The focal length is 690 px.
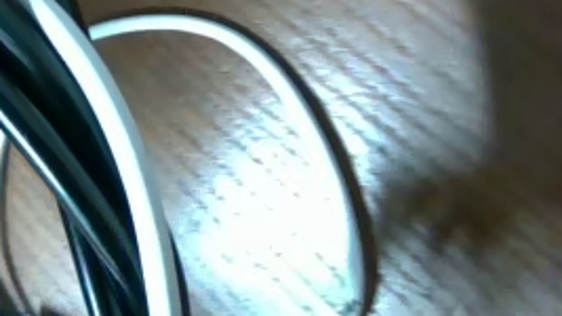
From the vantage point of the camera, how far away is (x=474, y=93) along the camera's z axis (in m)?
0.11

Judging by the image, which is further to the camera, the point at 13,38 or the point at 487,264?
the point at 487,264

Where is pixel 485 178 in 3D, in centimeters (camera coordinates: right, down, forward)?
(3.1, 0.3, 11.5)

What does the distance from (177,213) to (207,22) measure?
0.04 meters

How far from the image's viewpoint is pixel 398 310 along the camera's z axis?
0.12 meters

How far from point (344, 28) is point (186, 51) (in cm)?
3.1

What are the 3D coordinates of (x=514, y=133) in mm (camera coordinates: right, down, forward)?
(34, -4, 112)

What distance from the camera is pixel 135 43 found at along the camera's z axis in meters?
0.14

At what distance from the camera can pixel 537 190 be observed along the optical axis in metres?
0.11

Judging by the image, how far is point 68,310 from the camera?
15.8 cm

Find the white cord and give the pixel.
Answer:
(133, 165)

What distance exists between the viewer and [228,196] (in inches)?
5.29

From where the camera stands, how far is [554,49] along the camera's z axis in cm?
10.8

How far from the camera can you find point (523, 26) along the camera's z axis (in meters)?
0.11

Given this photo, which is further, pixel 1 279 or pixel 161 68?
pixel 1 279

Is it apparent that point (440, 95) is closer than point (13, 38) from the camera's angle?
No
